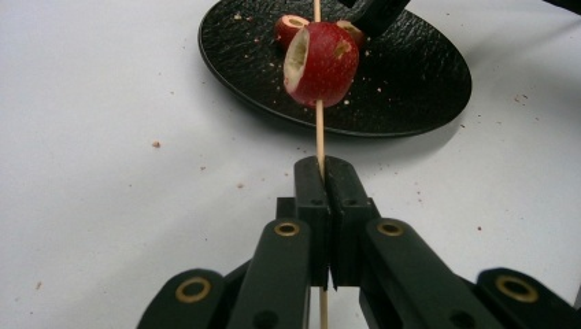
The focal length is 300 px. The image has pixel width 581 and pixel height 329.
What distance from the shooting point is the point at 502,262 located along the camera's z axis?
0.502ft

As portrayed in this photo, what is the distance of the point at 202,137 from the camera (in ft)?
0.590

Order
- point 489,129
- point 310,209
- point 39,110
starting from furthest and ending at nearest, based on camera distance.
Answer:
point 489,129 > point 39,110 > point 310,209

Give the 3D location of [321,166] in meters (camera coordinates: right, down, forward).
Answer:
(0.010, 0.001, 0.101)

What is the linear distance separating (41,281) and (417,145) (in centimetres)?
21.2

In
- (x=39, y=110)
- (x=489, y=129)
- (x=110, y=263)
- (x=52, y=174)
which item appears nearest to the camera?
(x=110, y=263)

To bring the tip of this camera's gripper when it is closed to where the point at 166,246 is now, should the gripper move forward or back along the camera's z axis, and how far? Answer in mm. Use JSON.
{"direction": "forward", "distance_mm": 23}

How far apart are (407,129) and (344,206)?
119 millimetres

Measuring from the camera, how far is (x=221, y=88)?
211 mm

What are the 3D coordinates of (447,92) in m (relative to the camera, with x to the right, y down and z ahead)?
(0.113, -0.052, 0.214)

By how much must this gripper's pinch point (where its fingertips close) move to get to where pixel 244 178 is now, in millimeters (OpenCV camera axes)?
(-35, 0, 52)

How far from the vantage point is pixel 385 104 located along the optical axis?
0.204m

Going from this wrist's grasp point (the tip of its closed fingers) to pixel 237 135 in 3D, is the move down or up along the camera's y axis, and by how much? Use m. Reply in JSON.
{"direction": "up", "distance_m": 0.026}

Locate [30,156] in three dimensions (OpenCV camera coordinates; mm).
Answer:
(-138, -4, 157)

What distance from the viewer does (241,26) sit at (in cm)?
23.8

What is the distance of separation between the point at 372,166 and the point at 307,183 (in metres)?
0.105

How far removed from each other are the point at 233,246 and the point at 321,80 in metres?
0.090

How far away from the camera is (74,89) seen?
192 millimetres

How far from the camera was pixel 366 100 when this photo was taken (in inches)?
8.11

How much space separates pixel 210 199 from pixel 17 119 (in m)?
0.126

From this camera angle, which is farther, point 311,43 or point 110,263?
point 110,263

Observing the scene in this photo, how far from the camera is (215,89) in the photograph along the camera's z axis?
21.0 cm

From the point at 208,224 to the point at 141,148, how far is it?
6.3cm

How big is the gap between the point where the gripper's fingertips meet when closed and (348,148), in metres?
0.084

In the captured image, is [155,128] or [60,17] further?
[60,17]

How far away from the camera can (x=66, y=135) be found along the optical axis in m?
0.168
